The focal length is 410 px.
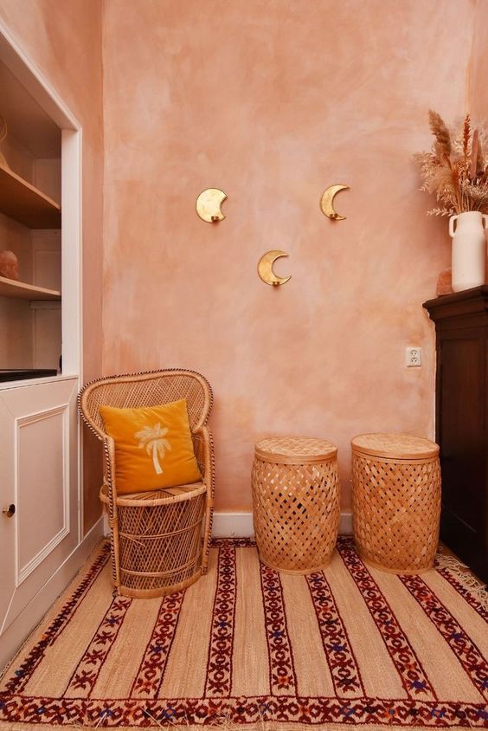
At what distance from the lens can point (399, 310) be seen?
2.22m

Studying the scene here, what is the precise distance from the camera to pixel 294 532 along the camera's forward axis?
1.78 m

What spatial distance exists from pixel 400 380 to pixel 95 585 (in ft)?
5.88

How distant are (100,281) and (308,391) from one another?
4.17 feet

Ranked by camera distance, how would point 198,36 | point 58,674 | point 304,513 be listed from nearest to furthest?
point 58,674, point 304,513, point 198,36

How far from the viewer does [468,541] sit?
73.4 inches

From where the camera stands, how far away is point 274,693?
3.84ft

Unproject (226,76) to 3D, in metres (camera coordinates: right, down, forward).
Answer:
(-0.10, -1.55, 2.17)

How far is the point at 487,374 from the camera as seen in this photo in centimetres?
176

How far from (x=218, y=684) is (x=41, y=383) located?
1.18m

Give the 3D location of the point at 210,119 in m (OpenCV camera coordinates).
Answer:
(-0.18, -1.32, 2.18)

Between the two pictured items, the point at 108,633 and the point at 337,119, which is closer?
the point at 108,633

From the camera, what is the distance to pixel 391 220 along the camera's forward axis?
2211 mm

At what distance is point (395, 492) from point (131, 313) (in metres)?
1.59

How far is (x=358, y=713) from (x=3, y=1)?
2404 millimetres

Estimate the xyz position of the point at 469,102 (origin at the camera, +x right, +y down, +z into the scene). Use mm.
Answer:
(1214, -1414, 2184)

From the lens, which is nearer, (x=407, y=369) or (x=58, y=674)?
(x=58, y=674)

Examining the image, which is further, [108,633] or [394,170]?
[394,170]

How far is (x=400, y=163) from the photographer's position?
220 centimetres

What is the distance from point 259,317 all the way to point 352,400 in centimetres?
69

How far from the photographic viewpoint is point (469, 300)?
1.80 metres

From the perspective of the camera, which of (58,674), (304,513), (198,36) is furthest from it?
(198,36)

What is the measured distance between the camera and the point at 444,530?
2.11m
